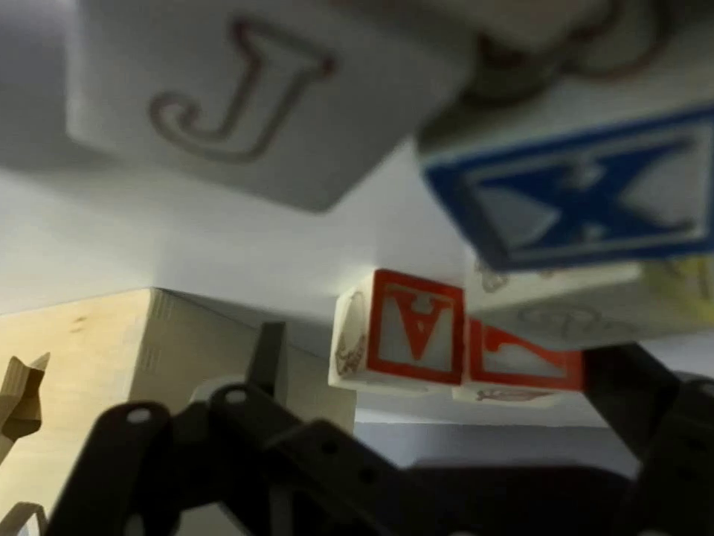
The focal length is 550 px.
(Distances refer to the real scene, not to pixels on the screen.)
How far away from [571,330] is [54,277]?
172mm

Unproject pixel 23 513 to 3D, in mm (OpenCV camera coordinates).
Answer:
(-117, 86, 186)

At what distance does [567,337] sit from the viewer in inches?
4.11

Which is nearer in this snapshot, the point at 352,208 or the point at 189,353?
the point at 352,208

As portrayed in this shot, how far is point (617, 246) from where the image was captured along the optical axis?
68 mm

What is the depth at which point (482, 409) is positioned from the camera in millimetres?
360

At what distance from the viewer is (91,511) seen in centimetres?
8.2

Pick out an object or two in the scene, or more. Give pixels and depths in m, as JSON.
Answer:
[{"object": "wooden shape-sorter box", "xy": [83, 365], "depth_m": 0.194}, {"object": "block", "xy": [417, 328], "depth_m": 0.151}]

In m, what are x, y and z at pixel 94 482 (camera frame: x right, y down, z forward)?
(-0.043, 0.035, 0.087)

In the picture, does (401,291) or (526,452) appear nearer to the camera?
(401,291)

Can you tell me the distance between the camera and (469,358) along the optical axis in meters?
0.15

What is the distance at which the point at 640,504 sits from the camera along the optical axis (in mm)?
77

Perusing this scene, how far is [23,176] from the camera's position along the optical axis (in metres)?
0.12

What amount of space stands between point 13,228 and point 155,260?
0.132ft

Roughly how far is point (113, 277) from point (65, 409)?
0.05 m

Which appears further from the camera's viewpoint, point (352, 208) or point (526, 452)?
point (526, 452)

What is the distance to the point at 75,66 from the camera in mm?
47
